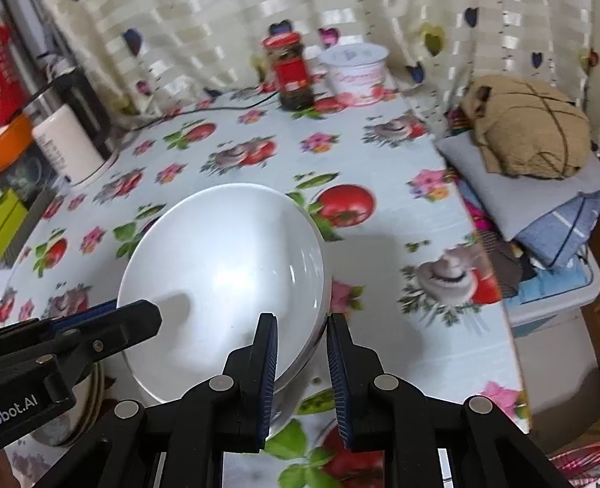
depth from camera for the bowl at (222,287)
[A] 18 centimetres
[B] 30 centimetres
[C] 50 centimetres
[A] 18 centimetres

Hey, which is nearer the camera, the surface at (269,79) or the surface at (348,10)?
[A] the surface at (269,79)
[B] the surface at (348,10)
[B] the surface at (348,10)

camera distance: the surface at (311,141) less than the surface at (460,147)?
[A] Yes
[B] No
[A] Yes

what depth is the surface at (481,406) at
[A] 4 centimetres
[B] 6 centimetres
[B] 6 centimetres

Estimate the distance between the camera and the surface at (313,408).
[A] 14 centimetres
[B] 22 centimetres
[B] 22 centimetres

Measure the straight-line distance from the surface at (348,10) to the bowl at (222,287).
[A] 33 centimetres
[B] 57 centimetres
[B] 57 centimetres

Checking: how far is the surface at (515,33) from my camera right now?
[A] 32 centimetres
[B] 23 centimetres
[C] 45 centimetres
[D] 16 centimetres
[C] 45 centimetres

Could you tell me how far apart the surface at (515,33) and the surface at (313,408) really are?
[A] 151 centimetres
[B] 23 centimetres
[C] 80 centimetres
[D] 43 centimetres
[C] 80 centimetres

